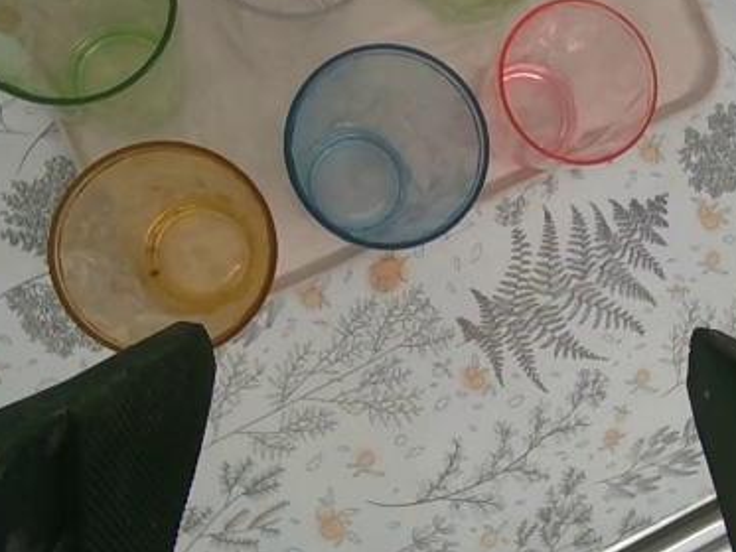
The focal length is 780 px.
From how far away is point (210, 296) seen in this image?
43.5cm

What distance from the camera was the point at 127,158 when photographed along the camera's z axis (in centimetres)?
29.8

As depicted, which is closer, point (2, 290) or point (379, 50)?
point (379, 50)

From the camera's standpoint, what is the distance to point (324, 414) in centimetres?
44.9

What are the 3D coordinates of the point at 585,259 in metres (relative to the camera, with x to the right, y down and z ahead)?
(0.134, -0.010, 0.467)

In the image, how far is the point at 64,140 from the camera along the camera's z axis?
1.416 feet

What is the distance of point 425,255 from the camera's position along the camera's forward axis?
45.6 centimetres

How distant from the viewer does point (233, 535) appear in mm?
444

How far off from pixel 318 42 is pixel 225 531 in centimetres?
28.1

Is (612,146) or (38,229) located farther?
(38,229)

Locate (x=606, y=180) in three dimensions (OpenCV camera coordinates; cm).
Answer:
(14.9, -6.0, 46.9)

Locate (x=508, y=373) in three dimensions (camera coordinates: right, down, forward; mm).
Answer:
(84, 58, 462)

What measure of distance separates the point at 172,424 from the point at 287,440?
32.2 cm

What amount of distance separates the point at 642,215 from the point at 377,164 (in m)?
0.170

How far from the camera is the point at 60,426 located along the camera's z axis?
9.8 cm

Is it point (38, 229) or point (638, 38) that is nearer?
point (638, 38)

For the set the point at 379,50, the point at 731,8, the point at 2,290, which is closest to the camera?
the point at 379,50

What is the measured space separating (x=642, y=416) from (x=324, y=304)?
20.9 centimetres

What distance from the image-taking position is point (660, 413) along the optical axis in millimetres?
473

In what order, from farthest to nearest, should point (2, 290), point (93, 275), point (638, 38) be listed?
1. point (2, 290)
2. point (638, 38)
3. point (93, 275)

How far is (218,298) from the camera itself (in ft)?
1.424

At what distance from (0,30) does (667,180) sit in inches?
14.69

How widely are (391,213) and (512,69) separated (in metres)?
0.111
